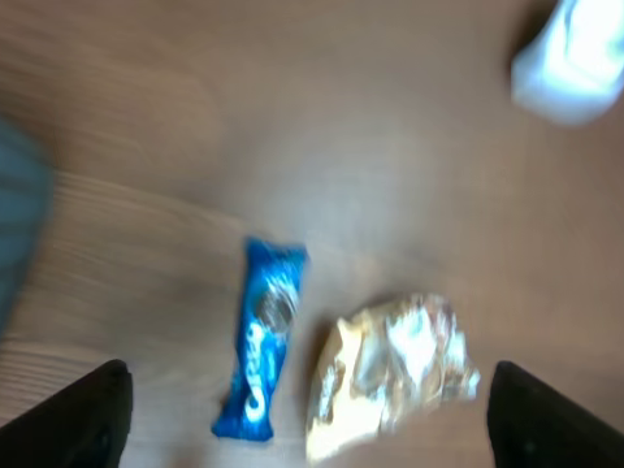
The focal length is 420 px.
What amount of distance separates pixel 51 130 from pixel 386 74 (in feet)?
1.13

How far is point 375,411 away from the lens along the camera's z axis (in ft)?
1.33

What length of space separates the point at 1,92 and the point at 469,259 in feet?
1.66

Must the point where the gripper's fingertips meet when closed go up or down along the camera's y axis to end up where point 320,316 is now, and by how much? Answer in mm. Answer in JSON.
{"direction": "down", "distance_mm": 53}

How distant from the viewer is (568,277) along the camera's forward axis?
488mm

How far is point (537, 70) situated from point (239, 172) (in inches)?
12.54

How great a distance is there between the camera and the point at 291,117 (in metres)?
0.44

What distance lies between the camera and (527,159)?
48.0 cm

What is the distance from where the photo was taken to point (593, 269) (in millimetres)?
493

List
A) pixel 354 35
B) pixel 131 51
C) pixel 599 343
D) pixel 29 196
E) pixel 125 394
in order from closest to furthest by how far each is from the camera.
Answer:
pixel 125 394 → pixel 29 196 → pixel 131 51 → pixel 354 35 → pixel 599 343

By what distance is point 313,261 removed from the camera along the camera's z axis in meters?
0.44

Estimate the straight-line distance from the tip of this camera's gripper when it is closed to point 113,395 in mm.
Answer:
39

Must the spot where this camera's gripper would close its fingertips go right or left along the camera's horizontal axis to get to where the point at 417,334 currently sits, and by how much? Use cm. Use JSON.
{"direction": "right", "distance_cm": 10.3}

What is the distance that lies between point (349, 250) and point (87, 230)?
26.2 cm

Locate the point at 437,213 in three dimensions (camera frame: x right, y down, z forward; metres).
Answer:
(0.137, -0.022, 0.463)

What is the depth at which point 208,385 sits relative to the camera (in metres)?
0.43

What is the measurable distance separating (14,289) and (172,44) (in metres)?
0.28

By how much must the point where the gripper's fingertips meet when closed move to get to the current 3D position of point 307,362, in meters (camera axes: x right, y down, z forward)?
(-0.002, 0.100, 0.347)

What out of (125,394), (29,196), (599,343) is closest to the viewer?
(125,394)

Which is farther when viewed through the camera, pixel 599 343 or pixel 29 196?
pixel 599 343

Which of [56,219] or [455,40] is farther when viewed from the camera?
[455,40]

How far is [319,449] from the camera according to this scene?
0.41 meters

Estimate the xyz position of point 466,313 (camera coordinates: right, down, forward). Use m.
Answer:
(0.170, 0.088, 0.469)

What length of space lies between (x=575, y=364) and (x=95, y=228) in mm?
546

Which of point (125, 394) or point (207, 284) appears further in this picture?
point (207, 284)

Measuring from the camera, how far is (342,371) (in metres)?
0.40

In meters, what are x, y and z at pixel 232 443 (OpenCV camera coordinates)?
(-0.082, 0.216, 0.430)
